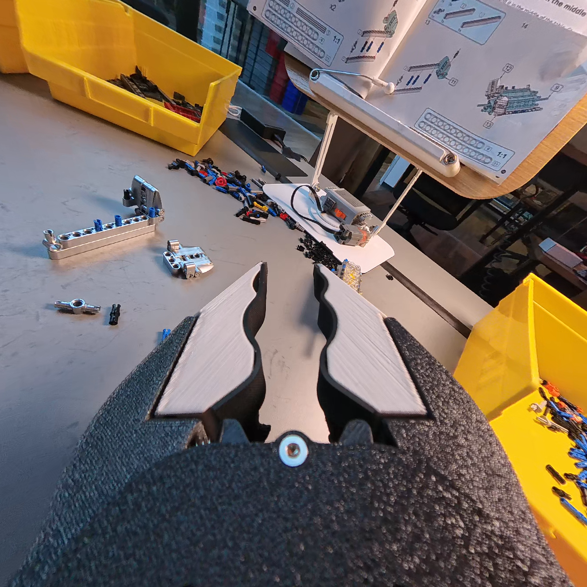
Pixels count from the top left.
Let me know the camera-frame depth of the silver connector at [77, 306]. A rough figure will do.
roughly 0.17 m
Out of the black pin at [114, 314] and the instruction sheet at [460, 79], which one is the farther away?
the instruction sheet
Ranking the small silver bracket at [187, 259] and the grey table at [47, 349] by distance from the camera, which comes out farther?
the small silver bracket
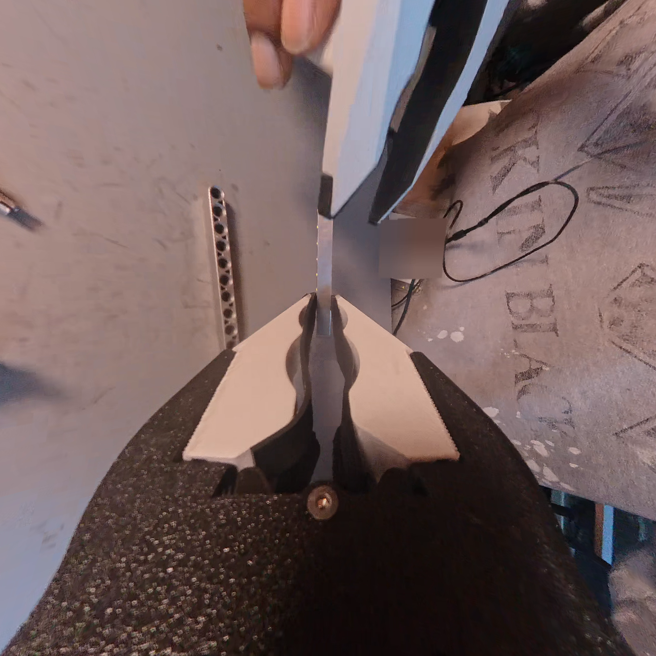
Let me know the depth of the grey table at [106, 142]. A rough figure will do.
roughly 0.11 m
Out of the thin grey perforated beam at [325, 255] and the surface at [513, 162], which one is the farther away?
the surface at [513, 162]
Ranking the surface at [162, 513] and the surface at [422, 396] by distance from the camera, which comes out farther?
the surface at [422, 396]
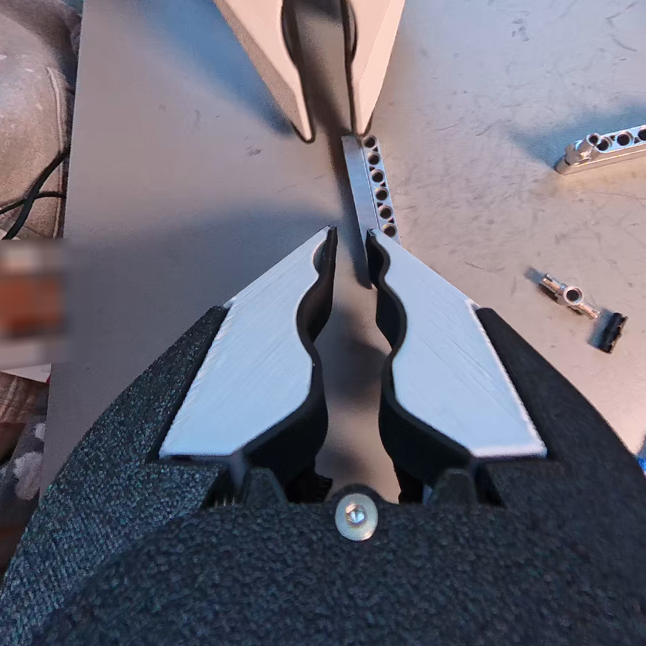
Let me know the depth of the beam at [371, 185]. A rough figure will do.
roughly 0.15 m
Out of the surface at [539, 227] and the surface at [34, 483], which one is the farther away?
the surface at [34, 483]
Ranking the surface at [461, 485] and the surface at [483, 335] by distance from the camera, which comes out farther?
the surface at [483, 335]
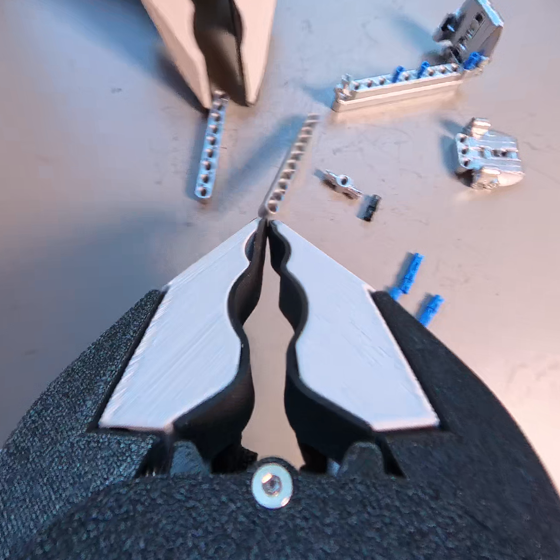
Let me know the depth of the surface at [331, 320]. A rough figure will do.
roughly 0.09 m
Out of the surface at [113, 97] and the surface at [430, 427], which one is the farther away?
the surface at [113, 97]
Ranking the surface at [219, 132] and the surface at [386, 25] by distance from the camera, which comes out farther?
the surface at [386, 25]
